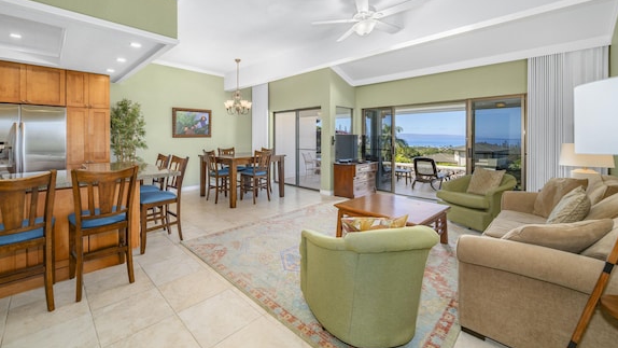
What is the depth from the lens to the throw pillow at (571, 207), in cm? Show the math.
Edges: (581, 186), (551, 223)
True size across the view: about 36.2 cm
Apparent size = sqrt((581 - 551)^2 + (223 - 186)^2) = 48 px
Focal length: about 280 px
Depth = focal length * true size / apparent size = 280 * 36.2 / 48 = 211.2 cm
